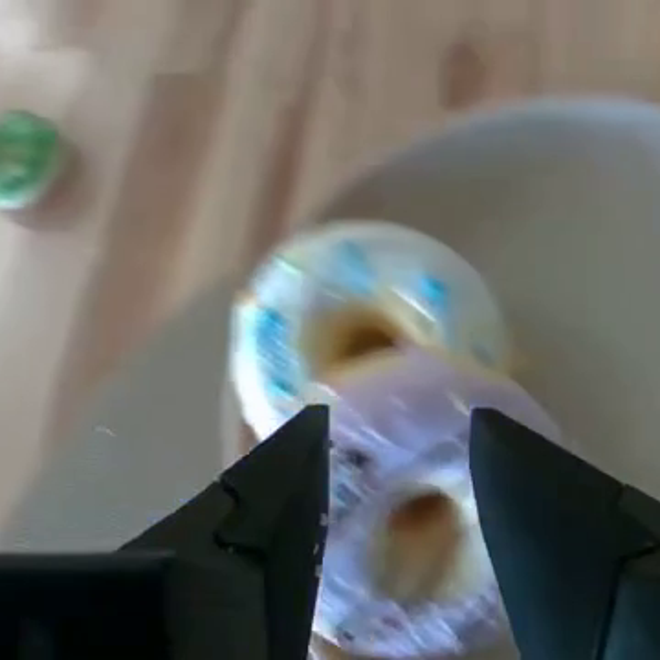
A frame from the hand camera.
Seen from the camera, does reaching the mini green donut near <15, 156> from its left put the hand between the cream-white donut near <362, 286> and the mini green donut near <15, 156>? -> No.
After turning this image a quarter turn counterclockwise, is the mini green donut near <15, 156> above or below the cream-white donut near <362, 286>? -> Below.
Would the cream-white donut near <362, 286> take up less of the picture if it were relocated to the mini green donut near <15, 156>'s position? -> Yes.
If the photo were flipped upside down, which of the cream-white donut near <362, 286> or the mini green donut near <15, 156> would end up nearer the top edge? -> The cream-white donut.
